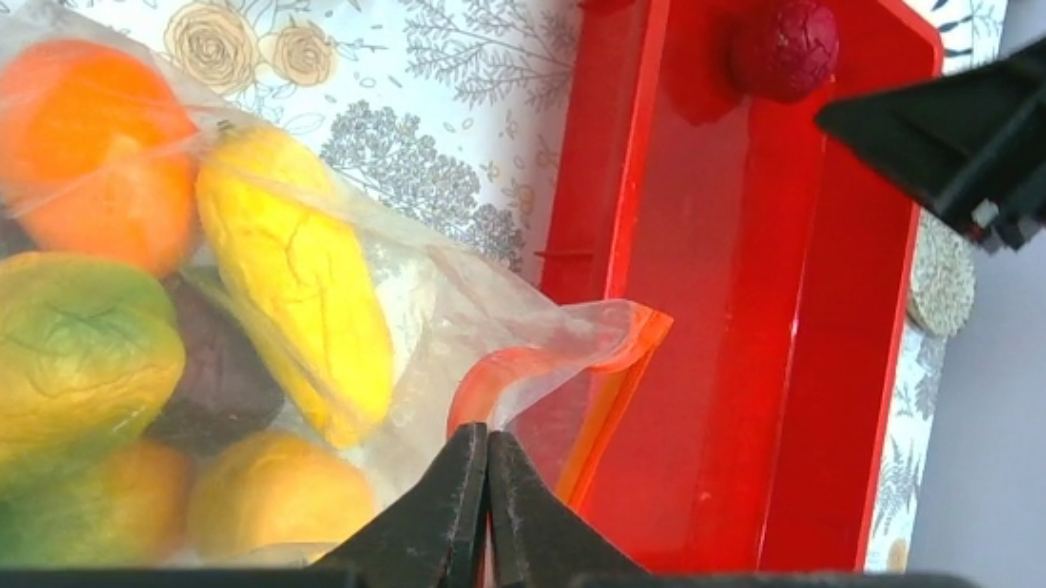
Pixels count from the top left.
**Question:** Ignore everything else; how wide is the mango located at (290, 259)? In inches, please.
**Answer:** I'd say 1.9 in.

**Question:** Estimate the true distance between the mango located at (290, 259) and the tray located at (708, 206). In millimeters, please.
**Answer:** 339 mm or so.

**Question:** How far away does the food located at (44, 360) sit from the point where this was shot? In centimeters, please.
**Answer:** The food located at (44, 360) sits about 20.2 cm away.

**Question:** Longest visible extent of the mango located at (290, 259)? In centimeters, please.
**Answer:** I'd put the mango located at (290, 259) at 11.6 cm.

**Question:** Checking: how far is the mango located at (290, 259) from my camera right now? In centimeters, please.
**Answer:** Close to 25.3 cm.

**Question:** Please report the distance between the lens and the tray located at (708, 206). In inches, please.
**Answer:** Approximately 19.9 in.

